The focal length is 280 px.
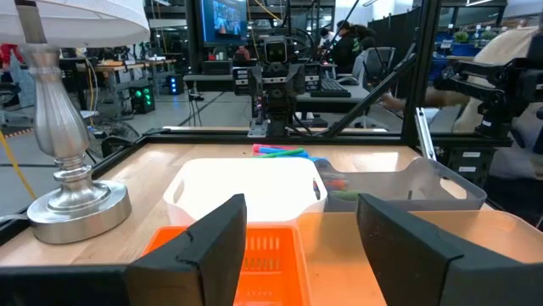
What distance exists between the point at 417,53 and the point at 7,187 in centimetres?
314.1

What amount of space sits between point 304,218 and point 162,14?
5814mm

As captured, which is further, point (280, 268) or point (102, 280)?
point (280, 268)

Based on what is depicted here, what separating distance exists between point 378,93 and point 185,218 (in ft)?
1.928

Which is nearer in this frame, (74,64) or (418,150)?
(418,150)

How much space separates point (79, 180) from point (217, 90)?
809 mm

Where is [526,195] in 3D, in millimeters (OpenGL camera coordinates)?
(714, -111, -768)

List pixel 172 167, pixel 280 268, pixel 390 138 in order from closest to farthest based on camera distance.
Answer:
pixel 280 268, pixel 172 167, pixel 390 138

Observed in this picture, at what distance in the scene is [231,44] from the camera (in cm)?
130.8

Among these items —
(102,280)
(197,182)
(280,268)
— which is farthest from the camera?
(197,182)

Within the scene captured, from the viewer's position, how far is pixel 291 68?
0.547 meters

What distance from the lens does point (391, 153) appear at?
0.692 m

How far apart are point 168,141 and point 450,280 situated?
2.542 ft

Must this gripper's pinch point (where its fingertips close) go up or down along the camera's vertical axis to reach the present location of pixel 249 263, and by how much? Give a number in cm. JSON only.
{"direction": "down", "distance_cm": 10.4}

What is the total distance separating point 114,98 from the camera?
422.0 cm

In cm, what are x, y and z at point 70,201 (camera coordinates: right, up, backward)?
(-28.1, -6.3, -37.7)

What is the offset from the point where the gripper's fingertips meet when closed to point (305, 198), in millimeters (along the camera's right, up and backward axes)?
(37, -43, -292)

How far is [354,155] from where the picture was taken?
26.70 inches

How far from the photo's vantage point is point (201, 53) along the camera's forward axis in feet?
3.575

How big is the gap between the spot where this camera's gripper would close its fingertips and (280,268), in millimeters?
228

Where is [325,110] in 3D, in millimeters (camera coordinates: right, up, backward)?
(201, 177, -1071)

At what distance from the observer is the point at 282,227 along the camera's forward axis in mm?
297

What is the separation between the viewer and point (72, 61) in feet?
12.649

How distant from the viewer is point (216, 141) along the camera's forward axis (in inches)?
29.68

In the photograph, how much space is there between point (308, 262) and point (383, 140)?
513 mm

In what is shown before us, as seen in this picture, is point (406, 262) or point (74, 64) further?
point (74, 64)

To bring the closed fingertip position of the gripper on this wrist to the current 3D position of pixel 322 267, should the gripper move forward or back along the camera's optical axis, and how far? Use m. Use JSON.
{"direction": "forward", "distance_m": 0.217}
